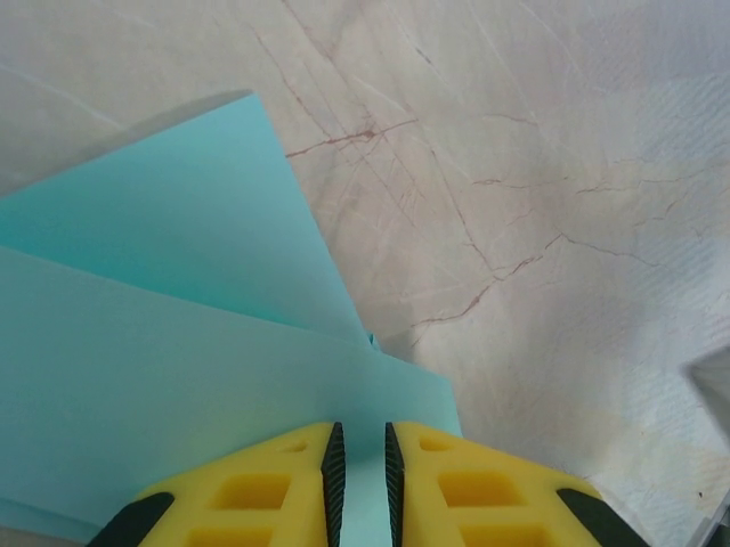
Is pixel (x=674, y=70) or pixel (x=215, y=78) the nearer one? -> pixel (x=215, y=78)
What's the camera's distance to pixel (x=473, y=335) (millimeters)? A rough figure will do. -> 121
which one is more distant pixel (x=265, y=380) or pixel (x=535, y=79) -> pixel (x=535, y=79)
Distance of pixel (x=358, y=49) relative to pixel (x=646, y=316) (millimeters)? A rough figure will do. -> 180
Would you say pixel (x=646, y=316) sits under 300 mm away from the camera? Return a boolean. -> true
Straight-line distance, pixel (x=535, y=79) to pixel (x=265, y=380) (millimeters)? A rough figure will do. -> 108
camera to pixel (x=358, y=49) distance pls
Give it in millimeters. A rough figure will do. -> 86
